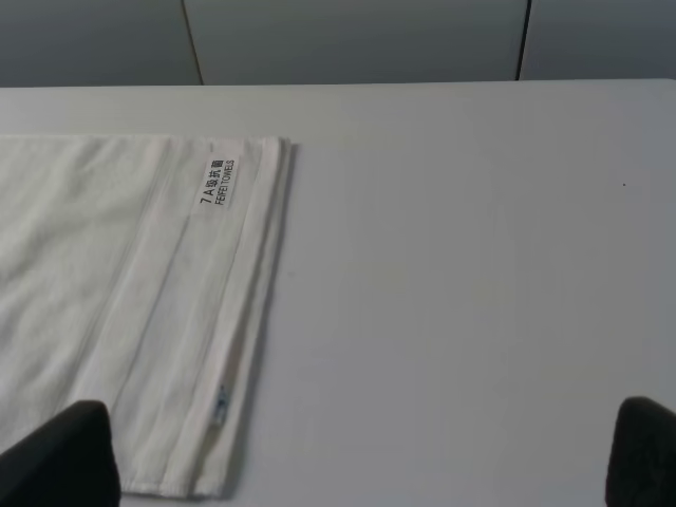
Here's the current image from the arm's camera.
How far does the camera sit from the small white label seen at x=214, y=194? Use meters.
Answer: Around 0.546 meters.
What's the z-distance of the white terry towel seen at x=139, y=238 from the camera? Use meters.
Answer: It's 0.517 meters away.
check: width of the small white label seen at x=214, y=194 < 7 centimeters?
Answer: yes
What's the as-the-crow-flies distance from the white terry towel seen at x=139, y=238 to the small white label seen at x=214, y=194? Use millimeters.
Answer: That's roughly 72 millimeters.
